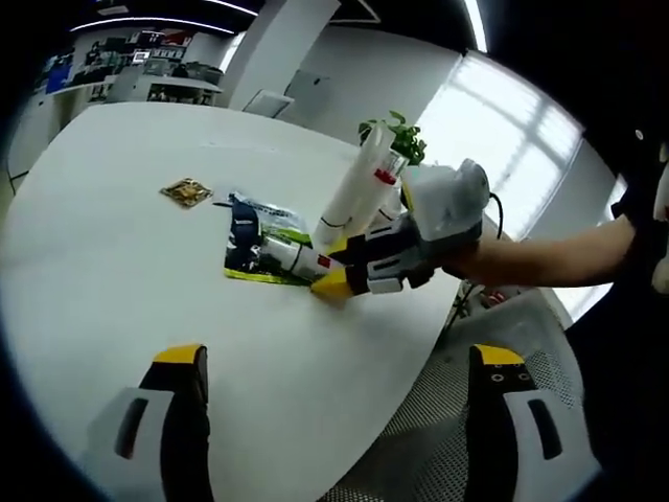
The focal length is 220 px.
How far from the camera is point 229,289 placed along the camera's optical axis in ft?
0.64

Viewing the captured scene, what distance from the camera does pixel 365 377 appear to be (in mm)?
193

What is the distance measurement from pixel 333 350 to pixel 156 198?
0.977ft

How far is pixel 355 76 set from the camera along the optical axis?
2.42m

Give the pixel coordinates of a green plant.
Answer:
(397, 131)

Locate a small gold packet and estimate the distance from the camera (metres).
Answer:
(186, 190), 0.261 metres

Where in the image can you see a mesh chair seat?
[418,439]

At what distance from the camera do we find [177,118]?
1.518 feet

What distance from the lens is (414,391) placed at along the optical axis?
0.21m

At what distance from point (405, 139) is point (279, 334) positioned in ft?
3.42

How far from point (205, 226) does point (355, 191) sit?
206 mm

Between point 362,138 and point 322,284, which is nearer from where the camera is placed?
point 322,284

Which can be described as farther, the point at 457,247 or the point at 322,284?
the point at 322,284

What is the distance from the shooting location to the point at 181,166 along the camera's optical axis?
29.9 centimetres

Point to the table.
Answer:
(115, 251)

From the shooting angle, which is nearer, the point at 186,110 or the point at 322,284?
the point at 322,284

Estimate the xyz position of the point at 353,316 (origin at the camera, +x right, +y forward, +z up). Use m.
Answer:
(0.017, 0.252, -0.077)

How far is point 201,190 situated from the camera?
279 millimetres

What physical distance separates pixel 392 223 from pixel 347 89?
3195 mm

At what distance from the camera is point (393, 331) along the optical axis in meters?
0.26

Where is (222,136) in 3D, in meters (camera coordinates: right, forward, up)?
(-0.329, 0.496, 0.319)

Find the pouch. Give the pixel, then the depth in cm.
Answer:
(261, 236), 26.9 cm
